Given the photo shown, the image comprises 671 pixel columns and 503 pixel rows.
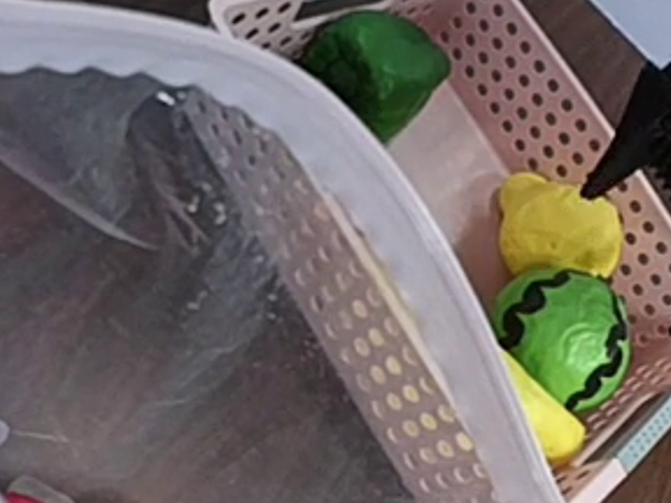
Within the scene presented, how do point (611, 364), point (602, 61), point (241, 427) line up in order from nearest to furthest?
point (241, 427) < point (611, 364) < point (602, 61)

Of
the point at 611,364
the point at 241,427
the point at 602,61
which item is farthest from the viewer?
the point at 602,61

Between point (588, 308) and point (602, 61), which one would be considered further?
point (602, 61)

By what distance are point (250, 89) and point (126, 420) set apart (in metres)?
0.222

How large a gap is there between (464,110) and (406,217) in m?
0.377

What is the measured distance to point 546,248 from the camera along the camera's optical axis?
430 mm

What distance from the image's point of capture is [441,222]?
463mm

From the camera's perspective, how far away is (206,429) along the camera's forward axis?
33.0cm

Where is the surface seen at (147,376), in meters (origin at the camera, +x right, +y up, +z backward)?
(-0.079, -0.054, -0.326)

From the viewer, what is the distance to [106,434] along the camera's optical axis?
31.1 cm

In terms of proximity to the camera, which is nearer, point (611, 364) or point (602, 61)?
point (611, 364)

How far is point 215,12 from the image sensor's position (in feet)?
1.150

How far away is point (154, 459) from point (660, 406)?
0.245 m

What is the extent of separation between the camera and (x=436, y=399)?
17.3 centimetres

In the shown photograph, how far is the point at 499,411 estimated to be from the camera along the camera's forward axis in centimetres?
16.4

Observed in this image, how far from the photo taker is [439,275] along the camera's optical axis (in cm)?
15.9

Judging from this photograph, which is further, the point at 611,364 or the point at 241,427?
the point at 611,364

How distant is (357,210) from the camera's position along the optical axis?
158mm

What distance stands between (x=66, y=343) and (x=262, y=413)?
3.58 inches

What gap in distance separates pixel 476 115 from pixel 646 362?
19.6 centimetres

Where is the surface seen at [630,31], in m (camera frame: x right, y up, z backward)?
(0.287, 0.207, -0.701)

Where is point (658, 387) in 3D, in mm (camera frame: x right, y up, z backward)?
(179, -78, -408)

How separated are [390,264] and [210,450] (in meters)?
0.195
